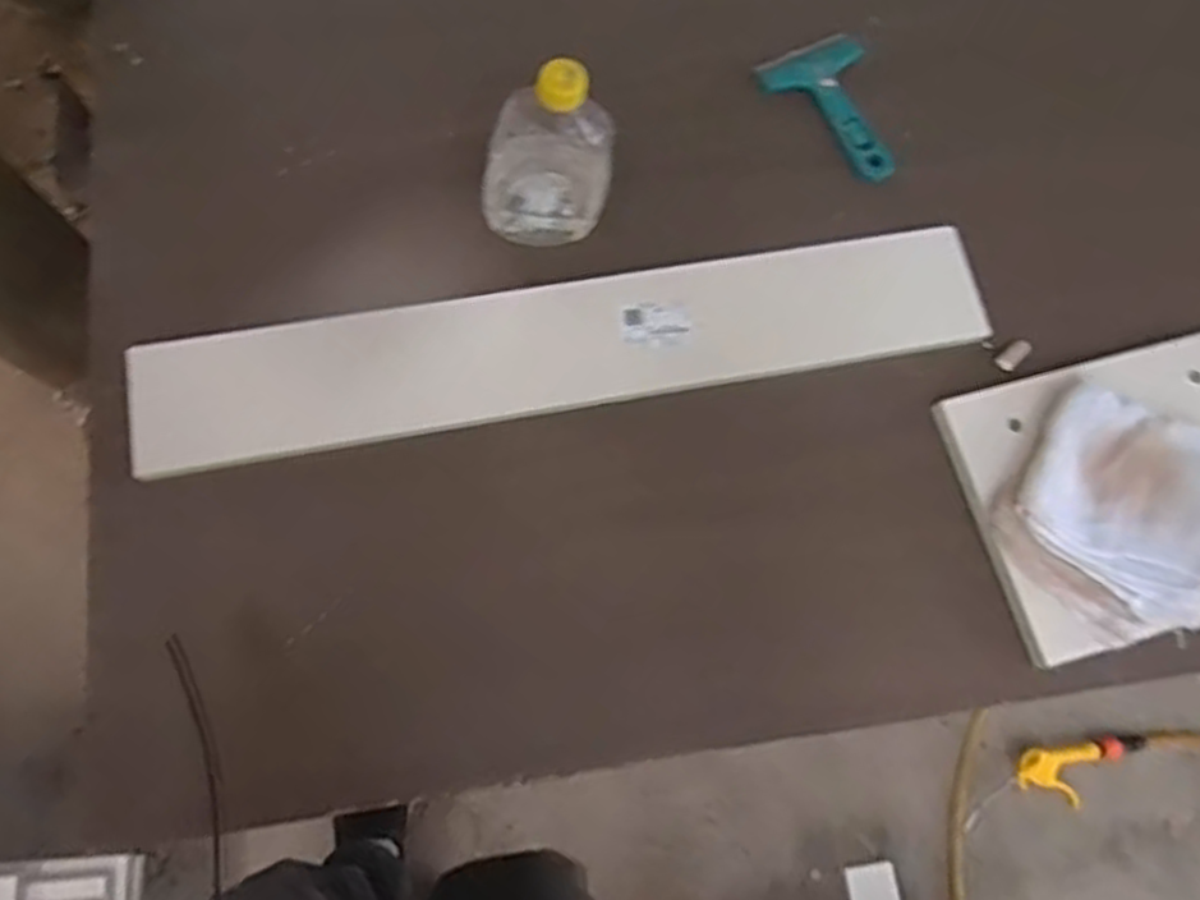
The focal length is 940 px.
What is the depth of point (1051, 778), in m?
1.25
